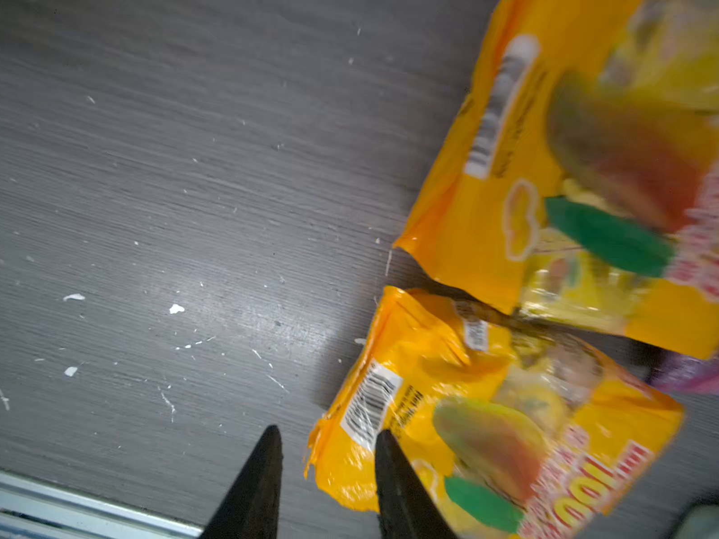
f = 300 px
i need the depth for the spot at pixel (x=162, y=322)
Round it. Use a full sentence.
The camera sees the spot at pixel (x=162, y=322) at a depth of 21 cm.

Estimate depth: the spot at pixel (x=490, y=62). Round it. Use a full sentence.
The spot at pixel (x=490, y=62) lies at roughly 12 cm from the camera.

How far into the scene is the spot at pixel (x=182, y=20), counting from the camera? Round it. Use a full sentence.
The spot at pixel (x=182, y=20) appears at a camera distance of 16 cm.

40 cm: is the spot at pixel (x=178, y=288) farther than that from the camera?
Nope.

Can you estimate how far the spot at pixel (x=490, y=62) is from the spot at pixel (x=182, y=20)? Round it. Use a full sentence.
The 3D distance between the spot at pixel (x=182, y=20) and the spot at pixel (x=490, y=62) comes to 17 cm.

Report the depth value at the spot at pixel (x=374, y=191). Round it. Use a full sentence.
The distance from the camera to the spot at pixel (x=374, y=191) is 19 cm.

